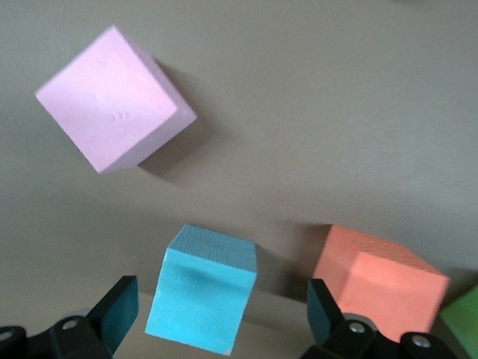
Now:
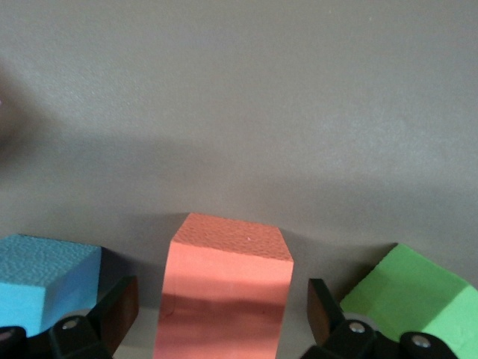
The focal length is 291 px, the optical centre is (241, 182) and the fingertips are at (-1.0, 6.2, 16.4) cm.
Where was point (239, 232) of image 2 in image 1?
[384, 246]
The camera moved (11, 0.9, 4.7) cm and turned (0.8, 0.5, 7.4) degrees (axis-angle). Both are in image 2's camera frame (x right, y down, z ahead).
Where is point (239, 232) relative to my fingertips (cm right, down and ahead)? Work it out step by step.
Match in image 1: (384, 246)
Lens distortion: small
Without the rotation = (384, 246) rotated by (-0.8, -0.5, -7.4) degrees = (389, 231)
Parallax in x = 389 - 239 = 150 px
Pixels from centre = 389 - 241 = 148 px
Depth = (focal length * move right - pixels from centre * move ahead) / parallax = (291 * 11 - 148 * 4.7) / 150 = (3201 - 695.6) / 150 = 2505.4 / 150 = 16.7 cm
Right of the camera = (x - centre x) * depth / focal length = (239 - 241) * 16.7 / 291 = -0.1 cm
Down from the camera = (y - centre y) * depth / focal length = (232 - 182) * 16.7 / 291 = 2.9 cm
Offset = (right, down, depth) - fingertips = (-0.1, 2.9, 16.7) - (-1.0, 6.2, 16.4) = (0.9, -3.3, 0.3) cm
Between the fingers? no
